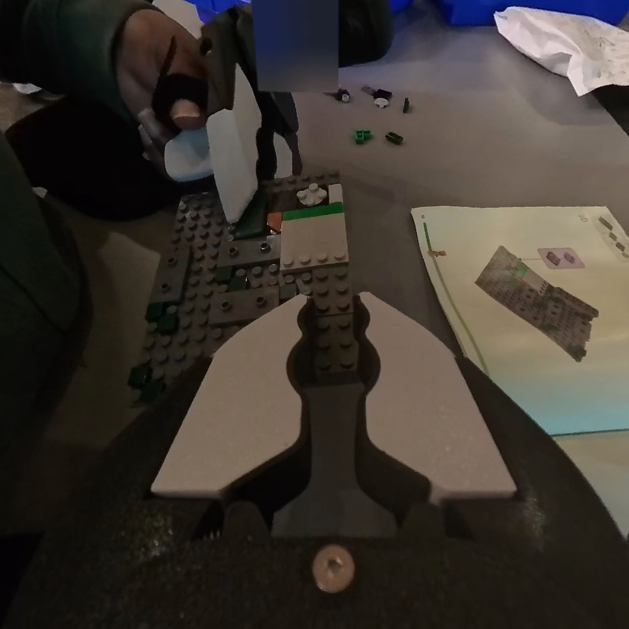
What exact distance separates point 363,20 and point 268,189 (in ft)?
0.40

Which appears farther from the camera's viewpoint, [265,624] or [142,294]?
[142,294]

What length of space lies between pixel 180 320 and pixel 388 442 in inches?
4.77

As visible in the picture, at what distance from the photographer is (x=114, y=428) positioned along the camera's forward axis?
199 mm

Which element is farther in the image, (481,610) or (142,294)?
(142,294)

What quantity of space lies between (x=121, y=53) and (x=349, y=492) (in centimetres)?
30.4

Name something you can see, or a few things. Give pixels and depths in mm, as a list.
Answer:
- dark grey lego plate (196, 265): 178 mm
- grey table (436, 156): 337 mm
- open instruction booklet (549, 310): 224 mm

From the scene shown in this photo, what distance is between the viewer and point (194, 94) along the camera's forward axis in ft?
0.66

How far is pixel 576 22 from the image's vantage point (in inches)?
16.98

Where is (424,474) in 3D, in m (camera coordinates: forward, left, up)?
(0.064, -0.021, -0.030)

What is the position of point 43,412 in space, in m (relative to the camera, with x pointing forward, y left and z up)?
(0.205, 0.150, -0.056)

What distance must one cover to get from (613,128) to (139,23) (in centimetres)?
45.3

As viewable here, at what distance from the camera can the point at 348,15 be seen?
21.5 centimetres

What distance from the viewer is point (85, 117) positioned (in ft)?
1.11

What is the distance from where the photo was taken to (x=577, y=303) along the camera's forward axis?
0.23 meters

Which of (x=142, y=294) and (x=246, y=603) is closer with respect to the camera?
(x=246, y=603)

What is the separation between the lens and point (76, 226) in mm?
287

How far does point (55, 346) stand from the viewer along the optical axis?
0.696 ft
